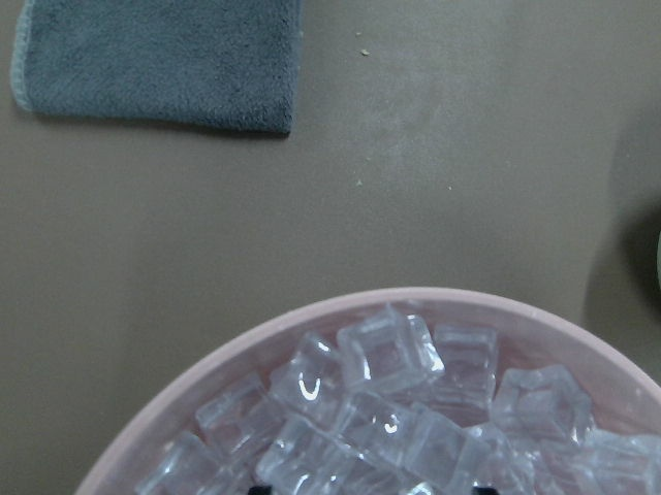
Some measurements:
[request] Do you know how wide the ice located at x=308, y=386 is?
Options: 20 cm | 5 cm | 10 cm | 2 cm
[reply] 2 cm
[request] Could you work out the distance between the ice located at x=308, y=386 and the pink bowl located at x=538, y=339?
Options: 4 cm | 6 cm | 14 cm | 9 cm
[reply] 9 cm
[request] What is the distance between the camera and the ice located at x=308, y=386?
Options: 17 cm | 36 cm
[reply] 17 cm
